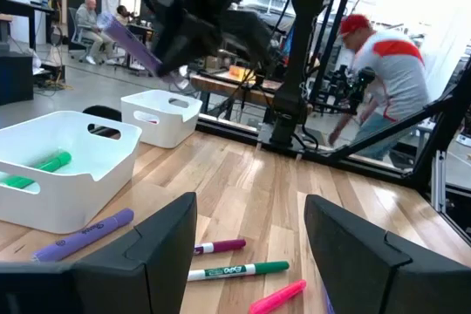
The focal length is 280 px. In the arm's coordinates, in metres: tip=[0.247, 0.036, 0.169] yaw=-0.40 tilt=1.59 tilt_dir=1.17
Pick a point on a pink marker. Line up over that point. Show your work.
Pink marker: pixel (283, 295)
Spot straight below the gripper: below the picture
Offset right in the picture ≈ 0.081 m
Offset up in the picture ≈ 0.139 m
Picture right, in the arm's axes = (cos(yaw), sin(yaw)) = (cos(-0.40), sin(-0.40)) = (0.921, -0.389)
Picture up, in the arm's axes = (-sin(yaw), cos(yaw)) = (0.389, 0.921)
Move = offset right · picture right + offset up · picture up = 0.081 · (0.921, -0.389) + 0.139 · (0.389, 0.921) = (0.129, 0.097) m
Goal = tip + move = (0.247, 0.036) + (0.129, 0.097) = (0.376, 0.133) m
Distance to move = √(0.129² + 0.097²) = 0.161 m
Lined up to begin with (within 0.02 m)? 0.161 ≥ 0.02, so no
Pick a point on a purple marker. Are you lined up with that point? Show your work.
Purple marker: pixel (69, 244)
Spot straight below the gripper: below the picture
Offset right in the picture ≈ -0.147 m
Offset up in the picture ≈ 0.148 m
Picture right, in the arm's axes = (cos(yaw), sin(yaw)) = (cos(-0.40), sin(-0.40)) = (0.921, -0.389)
Picture up, in the arm's axes = (-sin(yaw), cos(yaw)) = (0.389, 0.921)
Move = offset right · picture right + offset up · picture up = -0.147 · (0.921, -0.389) + 0.148 · (0.389, 0.921) = (-0.078, 0.193) m
Goal = tip + move = (0.247, 0.036) + (-0.078, 0.193) = (0.169, 0.229) m
Distance to move = √((-0.078)² + 0.193²) = 0.208 m
Lined up (within 0.02 m)? 0.208 ≥ 0.02, so no
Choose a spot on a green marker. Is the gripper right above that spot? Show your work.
Green marker: pixel (259, 269)
Spot straight below the gripper: below the picture
Offset right in the picture ≈ 0.058 m
Offset up in the picture ≈ 0.172 m
Picture right, in the arm's axes = (cos(yaw), sin(yaw)) = (cos(-0.40), sin(-0.40)) = (0.921, -0.389)
Picture up, in the arm's axes = (-sin(yaw), cos(yaw)) = (0.389, 0.921)
Move = offset right · picture right + offset up · picture up = 0.058 · (0.921, -0.389) + 0.172 · (0.389, 0.921) = (0.120, 0.136) m
Goal = tip + move = (0.247, 0.036) + (0.120, 0.136) = (0.367, 0.172) m
Distance to move = √(0.120² + 0.136²) = 0.181 m
Lined up (within 0.02 m)? 0.181 ≥ 0.02, so no
